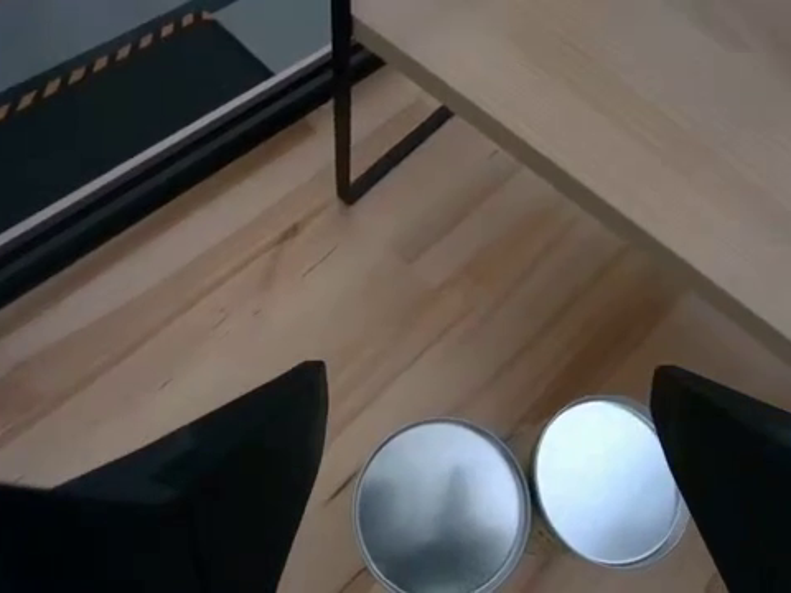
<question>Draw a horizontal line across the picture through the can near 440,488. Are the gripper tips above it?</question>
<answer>Yes.</answer>
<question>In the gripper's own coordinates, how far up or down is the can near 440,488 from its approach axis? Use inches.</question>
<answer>3.3 in down.</answer>
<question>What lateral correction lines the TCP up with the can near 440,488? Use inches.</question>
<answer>0.6 in left.</answer>
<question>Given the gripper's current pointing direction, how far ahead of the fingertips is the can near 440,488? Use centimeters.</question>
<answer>7.3 cm.</answer>
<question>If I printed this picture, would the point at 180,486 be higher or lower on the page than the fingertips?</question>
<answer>Lower.</answer>
